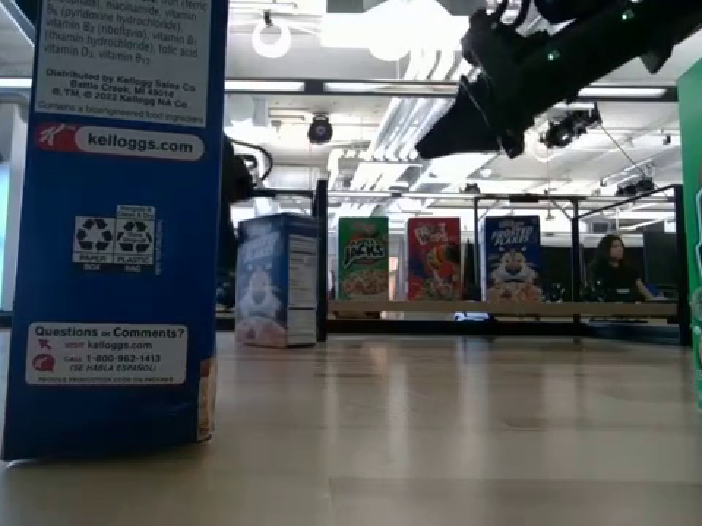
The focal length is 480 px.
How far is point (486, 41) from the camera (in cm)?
37.9
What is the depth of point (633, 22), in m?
0.39
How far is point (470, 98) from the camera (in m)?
0.45
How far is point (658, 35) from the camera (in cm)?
39.4
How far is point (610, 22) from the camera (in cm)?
39.9
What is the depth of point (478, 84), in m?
0.43
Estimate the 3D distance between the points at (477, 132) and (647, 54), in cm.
15.1
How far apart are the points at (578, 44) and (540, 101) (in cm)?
5.2
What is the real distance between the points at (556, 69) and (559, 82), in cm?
1.2
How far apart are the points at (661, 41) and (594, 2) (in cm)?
7.3
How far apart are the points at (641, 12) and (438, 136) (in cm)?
18.2
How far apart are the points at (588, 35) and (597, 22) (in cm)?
1.2
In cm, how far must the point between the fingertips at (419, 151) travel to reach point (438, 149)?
1.9
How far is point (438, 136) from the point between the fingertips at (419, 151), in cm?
2.7
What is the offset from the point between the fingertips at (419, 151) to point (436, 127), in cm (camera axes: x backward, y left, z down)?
2.2, -1.1, -1.8
